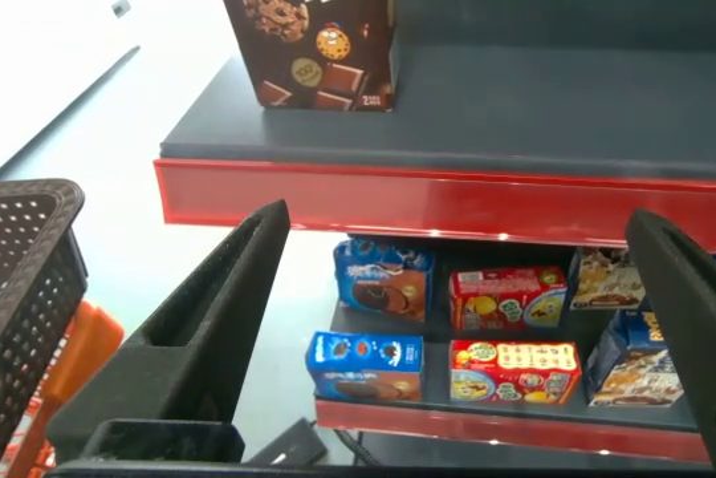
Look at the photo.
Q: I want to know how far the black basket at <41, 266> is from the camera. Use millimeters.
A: Estimated at 275 mm.
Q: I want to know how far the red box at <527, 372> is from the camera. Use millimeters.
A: Estimated at 491 mm.
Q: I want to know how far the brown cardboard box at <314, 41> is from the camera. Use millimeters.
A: Estimated at 244 mm.
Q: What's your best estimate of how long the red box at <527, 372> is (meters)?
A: My estimate is 0.145 m.
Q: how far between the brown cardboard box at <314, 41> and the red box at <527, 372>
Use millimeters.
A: 402 mm
